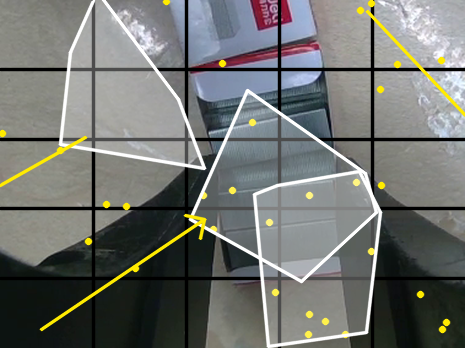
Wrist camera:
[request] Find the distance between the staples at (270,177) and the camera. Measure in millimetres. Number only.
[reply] 143
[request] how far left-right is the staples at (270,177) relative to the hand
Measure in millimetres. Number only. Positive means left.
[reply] 2
